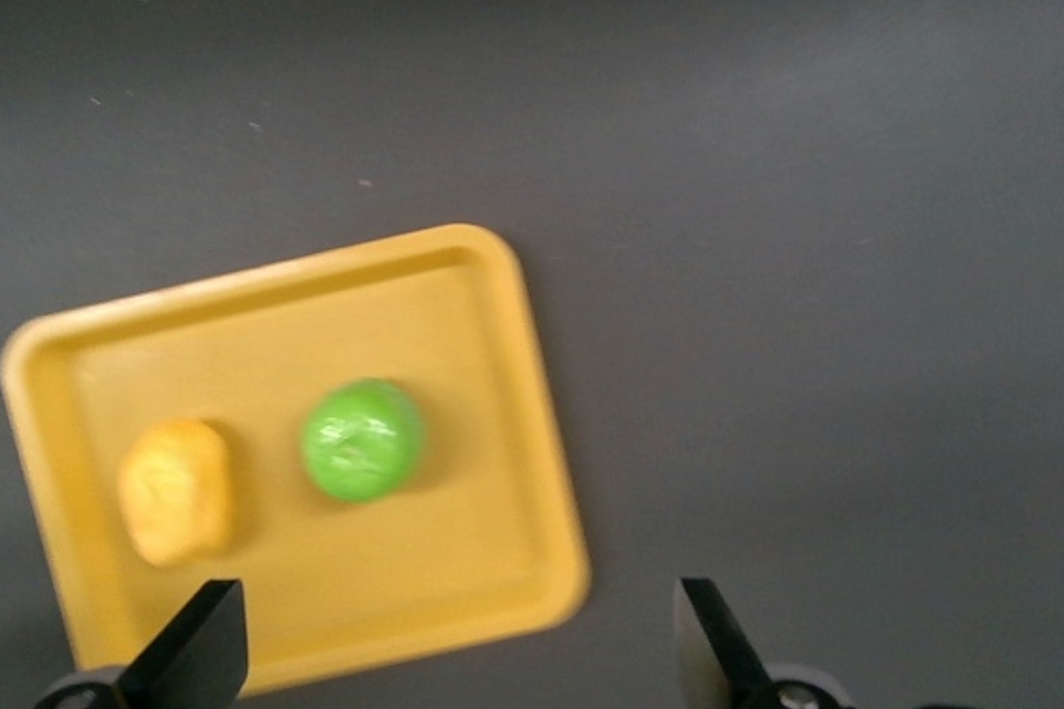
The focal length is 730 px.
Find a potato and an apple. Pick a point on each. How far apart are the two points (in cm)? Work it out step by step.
Potato: pixel (178, 490), depth ≈ 43.8 cm
Apple: pixel (361, 439), depth ≈ 43.0 cm
Gap in the image plane ≈ 11.7 cm
Depth gap = 43.8 - 43.0 = 0.8 cm
Straight-line distance = √(gap in the image plane² + depth gap²) = √(11.7² + 0.8²) = 11.7 cm
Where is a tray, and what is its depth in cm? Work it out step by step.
Location: (452, 553)
Opposite edges: (40, 531), (554, 413)
Size in pixels = √((554 - 40)² + (531 - 413)²) = 527 px
True size ≈ 33.2 cm
Distance = focal length × true size / size in pixels = 730 × 33.2 / 527 = 46.0 cm
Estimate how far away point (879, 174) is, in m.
0.485
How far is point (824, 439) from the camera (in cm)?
49.5
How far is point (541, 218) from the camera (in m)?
0.484
